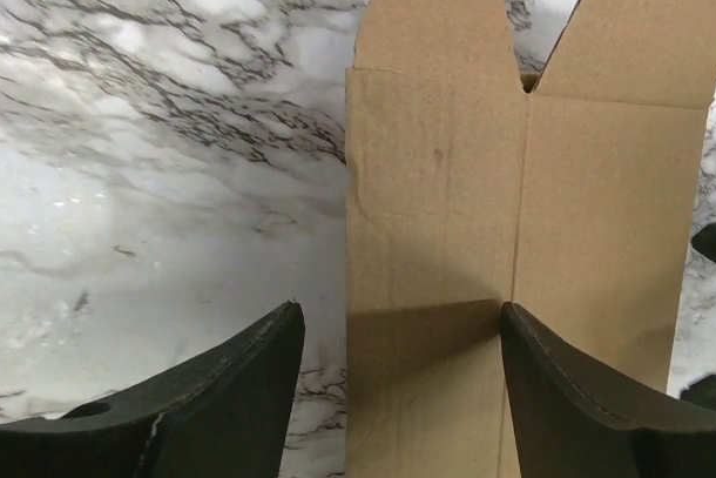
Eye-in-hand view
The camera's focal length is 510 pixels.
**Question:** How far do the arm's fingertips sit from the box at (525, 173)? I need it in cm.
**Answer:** 5.4 centimeters

